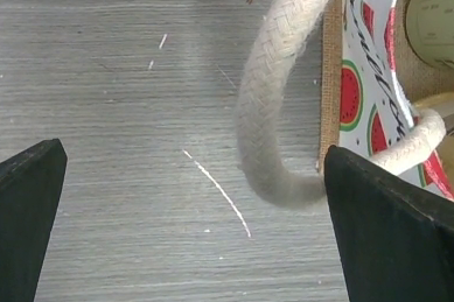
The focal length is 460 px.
In the pointing direction, the distance still to close between the jaws and the cream loop handle is 0.5 in.
